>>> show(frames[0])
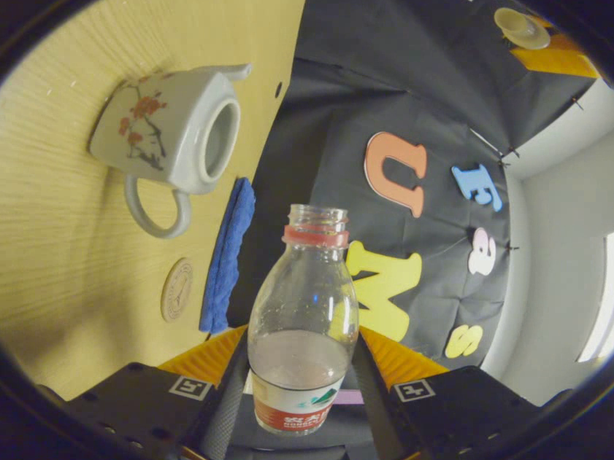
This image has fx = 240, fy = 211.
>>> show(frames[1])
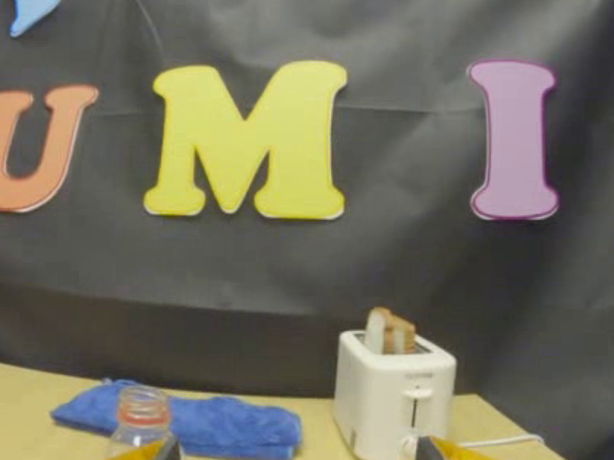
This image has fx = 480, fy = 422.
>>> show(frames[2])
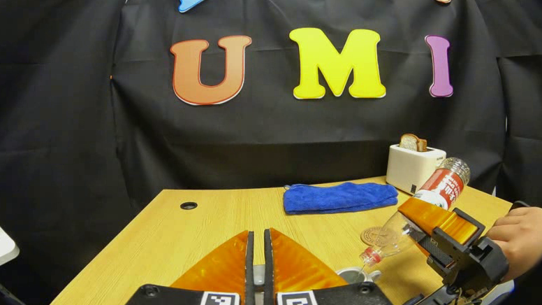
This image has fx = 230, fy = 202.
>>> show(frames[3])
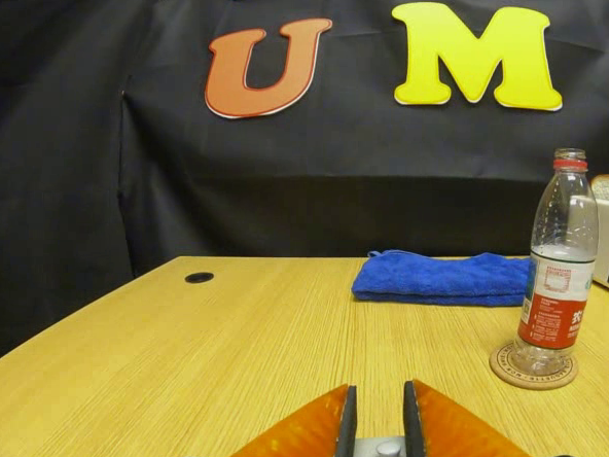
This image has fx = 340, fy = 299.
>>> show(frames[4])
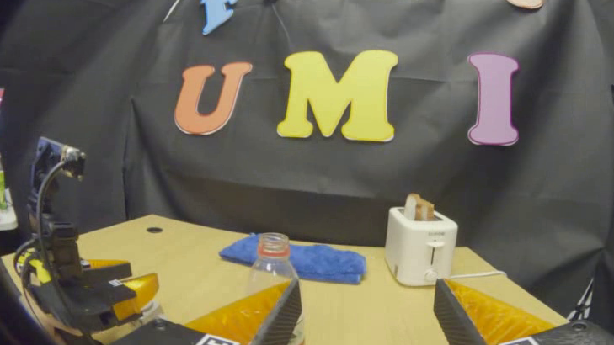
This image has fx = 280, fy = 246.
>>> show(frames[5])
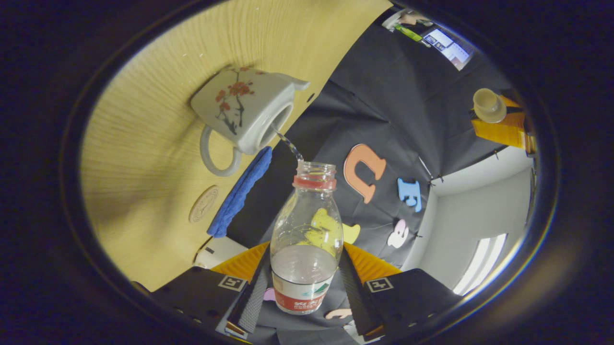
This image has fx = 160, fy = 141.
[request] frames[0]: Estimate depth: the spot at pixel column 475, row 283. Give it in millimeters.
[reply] roughly 913 mm
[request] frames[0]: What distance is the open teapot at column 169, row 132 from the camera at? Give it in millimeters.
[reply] roughly 68 mm
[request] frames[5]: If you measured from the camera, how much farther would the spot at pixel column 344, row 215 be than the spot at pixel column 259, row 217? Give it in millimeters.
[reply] roughly 152 mm
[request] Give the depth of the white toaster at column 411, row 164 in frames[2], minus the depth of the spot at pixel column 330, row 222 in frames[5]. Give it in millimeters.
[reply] 484 mm
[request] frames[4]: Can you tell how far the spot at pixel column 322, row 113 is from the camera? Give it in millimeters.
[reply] roughly 791 mm
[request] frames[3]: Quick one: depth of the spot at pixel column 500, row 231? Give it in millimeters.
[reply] roughly 543 mm
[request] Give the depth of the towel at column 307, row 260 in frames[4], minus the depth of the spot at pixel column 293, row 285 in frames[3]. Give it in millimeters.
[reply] 100 mm
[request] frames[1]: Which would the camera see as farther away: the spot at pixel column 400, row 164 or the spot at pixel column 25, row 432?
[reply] the spot at pixel column 400, row 164
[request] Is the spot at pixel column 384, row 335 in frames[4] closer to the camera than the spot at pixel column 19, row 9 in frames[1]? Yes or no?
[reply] yes
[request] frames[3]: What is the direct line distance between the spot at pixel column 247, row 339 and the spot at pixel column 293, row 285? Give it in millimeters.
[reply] roughly 181 mm
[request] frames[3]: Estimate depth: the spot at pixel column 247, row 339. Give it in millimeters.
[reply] roughly 343 mm
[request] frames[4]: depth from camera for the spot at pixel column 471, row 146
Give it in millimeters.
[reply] roughly 620 mm
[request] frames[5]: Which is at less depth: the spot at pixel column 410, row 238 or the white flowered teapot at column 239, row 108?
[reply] the white flowered teapot at column 239, row 108
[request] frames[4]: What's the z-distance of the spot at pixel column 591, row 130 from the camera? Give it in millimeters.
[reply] roughly 437 mm
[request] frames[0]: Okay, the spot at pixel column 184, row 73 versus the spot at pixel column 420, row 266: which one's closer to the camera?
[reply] the spot at pixel column 184, row 73
